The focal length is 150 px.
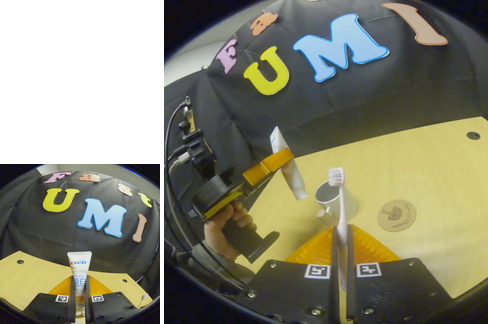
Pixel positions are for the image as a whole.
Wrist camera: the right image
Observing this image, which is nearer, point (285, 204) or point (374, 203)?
point (374, 203)

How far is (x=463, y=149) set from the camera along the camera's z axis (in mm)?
298

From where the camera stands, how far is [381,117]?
1.870ft

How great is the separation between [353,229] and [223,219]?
16.9cm

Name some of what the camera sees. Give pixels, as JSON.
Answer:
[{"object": "toothbrush", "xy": [341, 211]}]

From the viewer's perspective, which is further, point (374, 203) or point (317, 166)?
point (317, 166)

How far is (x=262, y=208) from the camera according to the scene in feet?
1.907

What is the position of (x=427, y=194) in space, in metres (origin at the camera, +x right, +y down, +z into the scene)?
(0.231, 0.084, 0.265)

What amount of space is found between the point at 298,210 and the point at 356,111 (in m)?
0.522

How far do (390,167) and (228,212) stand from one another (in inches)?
16.77

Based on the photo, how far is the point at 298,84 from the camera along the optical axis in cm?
62.8

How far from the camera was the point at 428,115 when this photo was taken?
0.457 m

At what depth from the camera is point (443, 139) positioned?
382 millimetres

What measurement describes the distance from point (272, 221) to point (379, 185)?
0.394 metres

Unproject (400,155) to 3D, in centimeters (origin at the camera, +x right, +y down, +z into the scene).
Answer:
(24.7, -2.6, 43.7)

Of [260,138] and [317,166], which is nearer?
[317,166]

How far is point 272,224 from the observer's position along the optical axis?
0.443 m

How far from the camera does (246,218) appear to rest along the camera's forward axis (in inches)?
7.20
